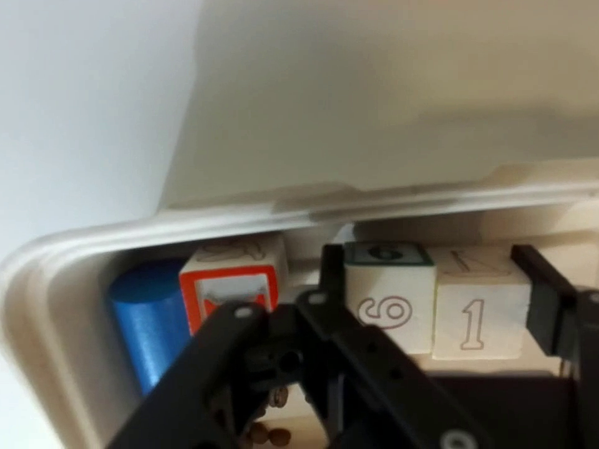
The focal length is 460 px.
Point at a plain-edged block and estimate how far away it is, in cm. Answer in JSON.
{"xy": [483, 287], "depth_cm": 14.2}
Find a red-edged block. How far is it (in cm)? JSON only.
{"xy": [234, 270], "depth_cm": 13.9}
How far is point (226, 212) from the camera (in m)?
0.138
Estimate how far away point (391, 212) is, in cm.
13.8
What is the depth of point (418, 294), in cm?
14.5
